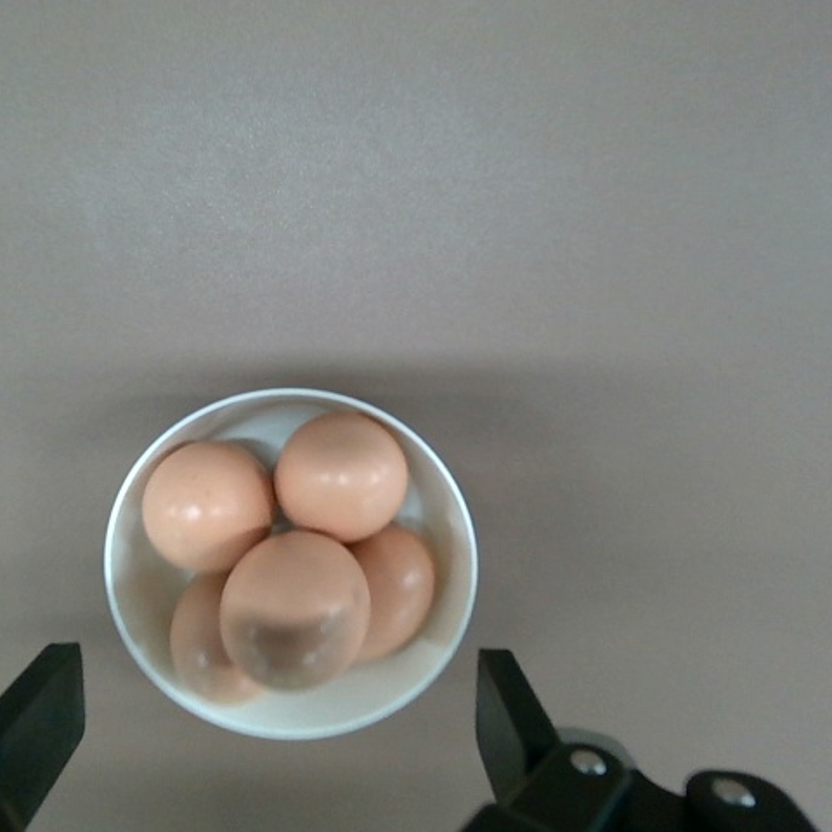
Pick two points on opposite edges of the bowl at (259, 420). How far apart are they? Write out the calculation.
Physical span ≈ 12.1 cm
Edge pixels: (104, 564), (477, 564)
Span in the image = 477 − 104 = 373 px
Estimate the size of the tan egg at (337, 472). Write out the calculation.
Physical span ≈ 4.2 cm
Edge pixels: (281, 452), (405, 497)
Span in the image = √((405 − 281)² + (497 − 452)²) = 132 px
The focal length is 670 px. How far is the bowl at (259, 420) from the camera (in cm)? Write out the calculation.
Distance from the camera = focal length × physical span / span in the image = 670 × 12.1 / 373 = 21.7 cm
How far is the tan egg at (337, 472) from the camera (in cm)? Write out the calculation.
Distance from the camera = focal length × physical span / span in the image = 670 × 4.2 / 132 = 21.3 cm
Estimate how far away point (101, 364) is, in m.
0.247
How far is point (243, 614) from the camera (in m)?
0.190
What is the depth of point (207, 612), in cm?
21.8
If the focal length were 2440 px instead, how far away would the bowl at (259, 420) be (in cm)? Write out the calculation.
Distance from the camera = focal length × physical span / span in the image = 2440 × 12.1 / 373 = 79.2 cm
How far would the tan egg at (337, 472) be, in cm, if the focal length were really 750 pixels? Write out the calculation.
Distance from the camera = focal length × physical span / span in the image = 750 × 4.2 / 132 = 23.9 cm
